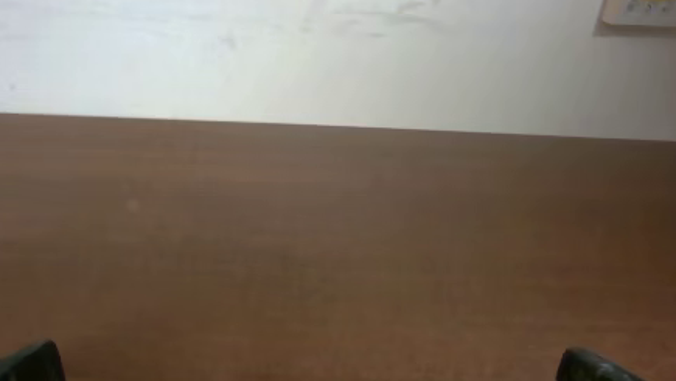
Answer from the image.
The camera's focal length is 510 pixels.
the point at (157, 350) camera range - 30.7 centimetres
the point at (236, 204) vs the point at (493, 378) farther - the point at (236, 204)
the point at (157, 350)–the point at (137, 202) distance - 18.2 centimetres
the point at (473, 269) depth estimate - 40.1 centimetres
